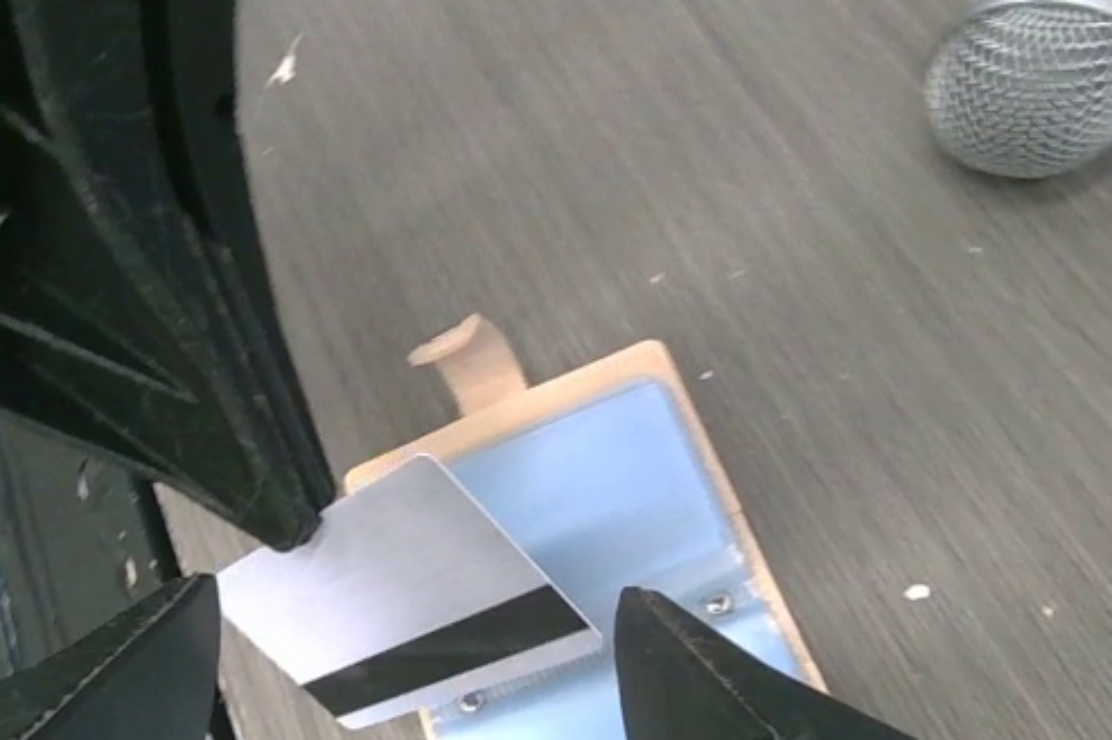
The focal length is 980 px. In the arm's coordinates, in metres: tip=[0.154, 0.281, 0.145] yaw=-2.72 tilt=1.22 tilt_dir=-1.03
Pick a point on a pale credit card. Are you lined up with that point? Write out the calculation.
Pale credit card: at (404, 612)
Where the gripper would land, going straight down: (490, 650)
Gap right in the picture ≈ -0.017 m
Gap up in the picture ≈ 0.008 m
Picture right, in the arm's axes = (cos(yaw), sin(yaw)) = (cos(-2.72), sin(-2.72)) = (-0.912, -0.409)
Picture up, in the arm's axes = (-sin(yaw), cos(yaw)) = (0.409, -0.912)
Move = gap right × picture right + gap up × picture up = -0.017 × (-0.912, -0.409) + 0.008 × (0.409, -0.912) = (0.019, 0.000) m
Target = tip + move = (0.154, 0.281) + (0.019, 0.000) = (0.173, 0.281) m
Distance to move = √(0.019² + 0.000²) = 0.019 m
Lined up (within 0.02 m)? 0.019 < 0.02, so yes
